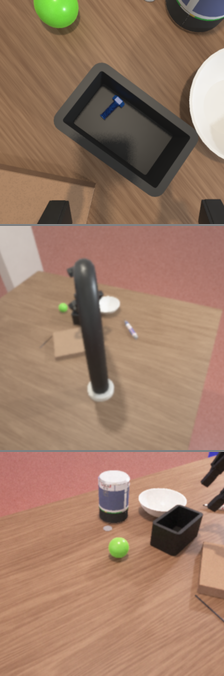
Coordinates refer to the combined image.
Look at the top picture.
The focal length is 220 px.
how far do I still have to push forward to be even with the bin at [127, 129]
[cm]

11.9cm

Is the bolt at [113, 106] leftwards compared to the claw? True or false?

True

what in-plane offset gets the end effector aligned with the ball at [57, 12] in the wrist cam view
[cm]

7.3cm to the left and 10.5cm up

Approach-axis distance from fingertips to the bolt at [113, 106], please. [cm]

12.1cm

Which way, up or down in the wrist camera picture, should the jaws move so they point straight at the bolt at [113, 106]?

Up

